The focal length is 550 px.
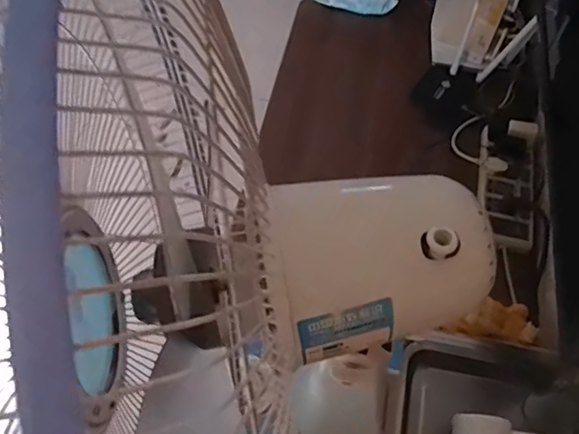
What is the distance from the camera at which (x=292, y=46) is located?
4.261 feet

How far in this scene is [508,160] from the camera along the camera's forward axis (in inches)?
42.20

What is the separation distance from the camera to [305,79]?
1266 millimetres

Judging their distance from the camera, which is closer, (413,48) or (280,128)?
(280,128)

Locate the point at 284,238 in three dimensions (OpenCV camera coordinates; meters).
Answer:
(-0.003, 0.013, 0.341)

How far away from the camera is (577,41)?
1.32 m

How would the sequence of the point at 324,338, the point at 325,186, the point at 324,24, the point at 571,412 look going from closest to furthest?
the point at 324,338 → the point at 325,186 → the point at 571,412 → the point at 324,24

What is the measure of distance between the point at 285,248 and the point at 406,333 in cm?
9.7

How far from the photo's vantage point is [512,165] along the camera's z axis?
3.497 feet

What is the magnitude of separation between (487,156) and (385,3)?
1.703ft

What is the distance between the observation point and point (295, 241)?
344 millimetres

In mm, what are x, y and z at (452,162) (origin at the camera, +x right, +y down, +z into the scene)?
(344, -115, 1130)

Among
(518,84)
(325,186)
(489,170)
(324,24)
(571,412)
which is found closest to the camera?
(325,186)

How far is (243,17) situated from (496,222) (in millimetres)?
2016

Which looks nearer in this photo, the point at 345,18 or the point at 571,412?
the point at 571,412

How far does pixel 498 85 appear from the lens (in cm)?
122.5

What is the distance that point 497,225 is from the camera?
1.00m

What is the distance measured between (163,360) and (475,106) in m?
1.06

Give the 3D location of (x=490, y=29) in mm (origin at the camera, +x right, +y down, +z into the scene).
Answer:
(457, -426, 1215)

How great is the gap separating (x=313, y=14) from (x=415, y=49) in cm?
32.3

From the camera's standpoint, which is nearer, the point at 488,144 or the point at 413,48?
the point at 488,144

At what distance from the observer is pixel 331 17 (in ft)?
4.59

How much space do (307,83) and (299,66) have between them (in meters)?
0.05
